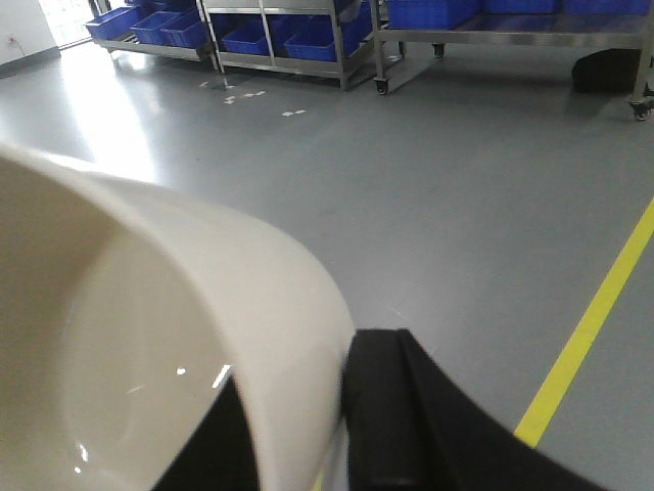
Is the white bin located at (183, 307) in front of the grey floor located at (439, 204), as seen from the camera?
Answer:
yes
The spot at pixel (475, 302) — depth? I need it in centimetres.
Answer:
Roughly 149.9 cm from the viewpoint.
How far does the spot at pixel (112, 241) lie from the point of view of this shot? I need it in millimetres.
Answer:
It's roughly 169 mm from the lens.
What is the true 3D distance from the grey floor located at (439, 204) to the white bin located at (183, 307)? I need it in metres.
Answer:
~1.864 m
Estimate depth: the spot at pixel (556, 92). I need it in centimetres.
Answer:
Approximately 260.7 cm.
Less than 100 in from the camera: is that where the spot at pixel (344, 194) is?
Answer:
yes
